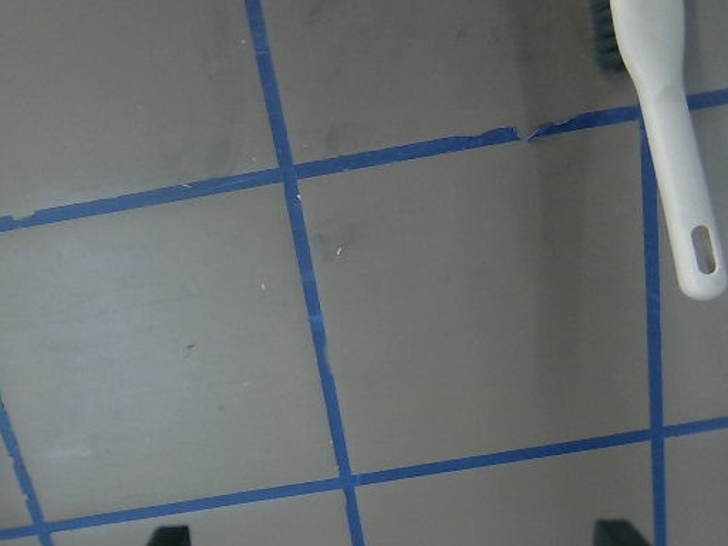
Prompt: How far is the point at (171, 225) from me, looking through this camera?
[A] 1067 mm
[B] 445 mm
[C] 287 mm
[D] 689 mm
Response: B

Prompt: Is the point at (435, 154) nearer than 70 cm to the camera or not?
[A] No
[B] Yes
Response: B

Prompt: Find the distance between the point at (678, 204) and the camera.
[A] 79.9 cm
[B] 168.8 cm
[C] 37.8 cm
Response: C

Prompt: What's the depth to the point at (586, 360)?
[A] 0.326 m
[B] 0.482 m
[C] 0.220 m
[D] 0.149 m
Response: B

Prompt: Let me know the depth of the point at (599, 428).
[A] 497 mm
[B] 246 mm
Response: A

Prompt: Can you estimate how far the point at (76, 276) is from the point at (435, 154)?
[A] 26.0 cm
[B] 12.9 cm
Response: A

